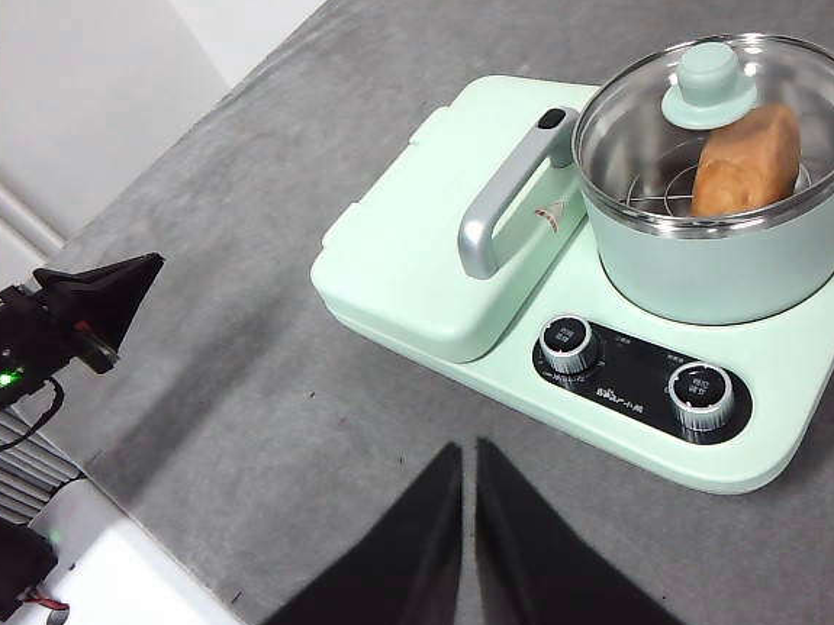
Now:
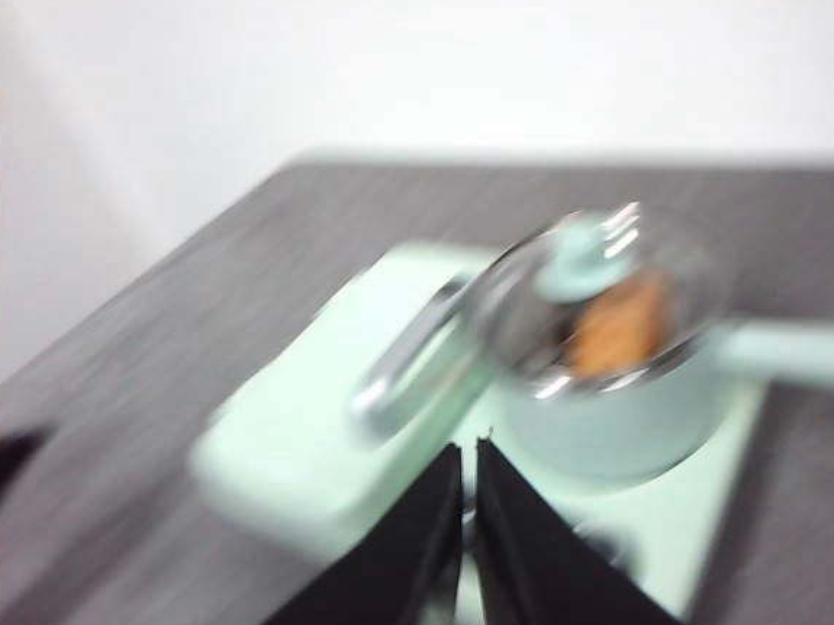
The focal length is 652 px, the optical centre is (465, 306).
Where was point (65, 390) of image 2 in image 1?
[170, 213]
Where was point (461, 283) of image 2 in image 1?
[567, 111]
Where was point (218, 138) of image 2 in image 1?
out of view
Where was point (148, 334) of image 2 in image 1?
[240, 158]
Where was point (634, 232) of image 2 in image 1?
[770, 53]
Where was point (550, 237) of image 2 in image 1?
[667, 60]
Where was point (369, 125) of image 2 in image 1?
out of view
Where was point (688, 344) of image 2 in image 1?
[823, 184]
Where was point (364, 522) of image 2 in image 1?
[469, 349]
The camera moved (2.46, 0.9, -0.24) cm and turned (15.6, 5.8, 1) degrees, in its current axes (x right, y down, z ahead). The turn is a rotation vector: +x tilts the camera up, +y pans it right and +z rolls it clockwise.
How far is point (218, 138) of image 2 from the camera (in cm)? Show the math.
In image 1: out of view, so can't triangulate
Estimated depth ≈ 118.8 cm
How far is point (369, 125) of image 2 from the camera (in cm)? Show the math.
In image 1: out of view, so can't triangulate
Estimated depth ≈ 99.4 cm
